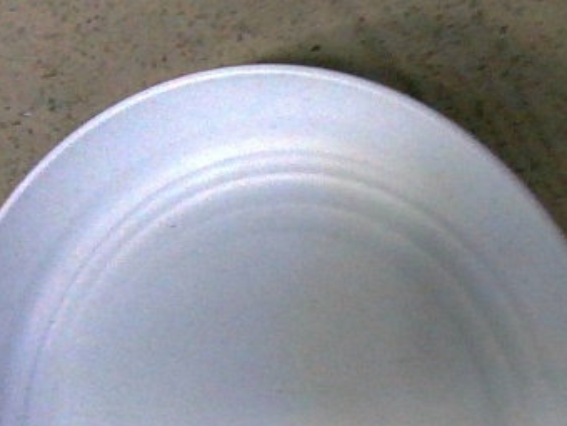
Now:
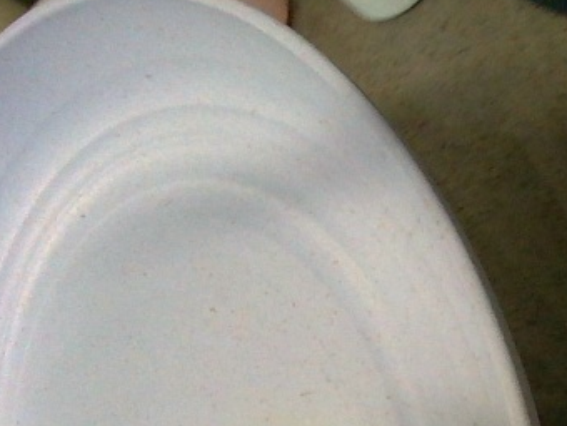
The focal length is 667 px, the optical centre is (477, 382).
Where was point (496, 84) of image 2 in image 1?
out of view
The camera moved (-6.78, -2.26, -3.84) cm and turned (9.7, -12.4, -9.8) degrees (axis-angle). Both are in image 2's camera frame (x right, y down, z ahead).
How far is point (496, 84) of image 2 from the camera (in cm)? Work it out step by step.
In image 1: out of view, so can't triangulate
Estimated depth ≈ 33.1 cm
